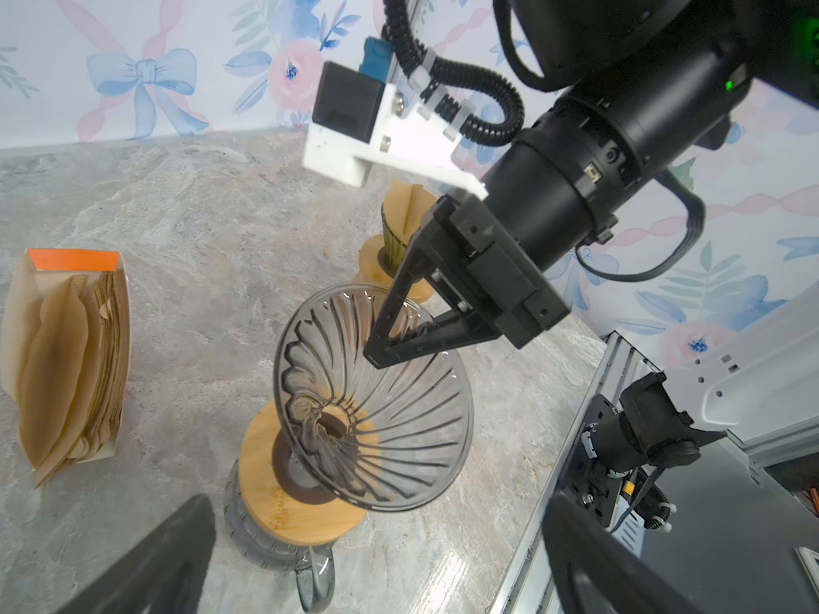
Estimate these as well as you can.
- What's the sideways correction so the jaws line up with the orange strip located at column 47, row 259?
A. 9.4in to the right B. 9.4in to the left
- B
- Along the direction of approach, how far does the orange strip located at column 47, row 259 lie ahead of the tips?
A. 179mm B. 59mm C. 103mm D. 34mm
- A
